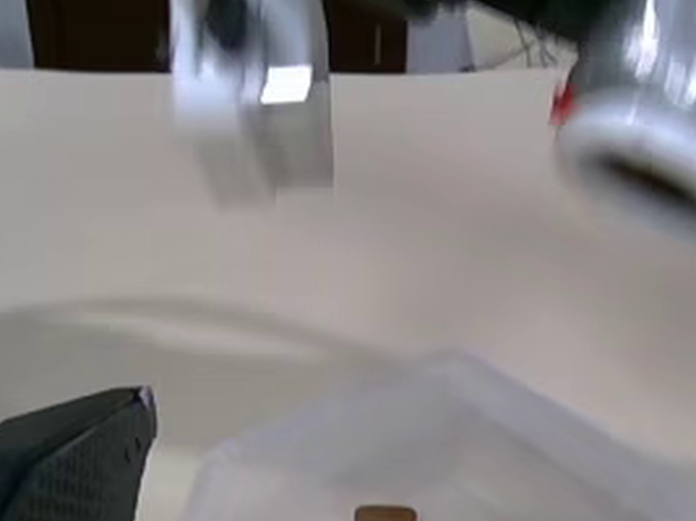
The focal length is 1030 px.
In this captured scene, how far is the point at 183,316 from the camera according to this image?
427 millimetres

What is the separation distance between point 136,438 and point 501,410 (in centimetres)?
27.6

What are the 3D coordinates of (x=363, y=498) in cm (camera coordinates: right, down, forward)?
(0.5, 7.7, 32.7)

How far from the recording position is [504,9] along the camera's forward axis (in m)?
0.23

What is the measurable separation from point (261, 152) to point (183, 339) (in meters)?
0.22

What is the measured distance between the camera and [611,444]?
0.34 m

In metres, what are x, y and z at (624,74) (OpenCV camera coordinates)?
(0.051, -0.034, 0.187)

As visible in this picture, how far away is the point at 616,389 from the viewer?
1.270 feet

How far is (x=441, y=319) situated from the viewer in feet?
1.40

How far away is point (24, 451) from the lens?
0.08 meters

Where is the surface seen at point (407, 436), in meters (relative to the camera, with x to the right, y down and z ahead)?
(0.022, 0.062, 0.358)

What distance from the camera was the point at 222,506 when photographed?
1.041ft

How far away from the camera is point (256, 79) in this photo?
7.79 inches

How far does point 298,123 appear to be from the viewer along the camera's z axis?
201 mm
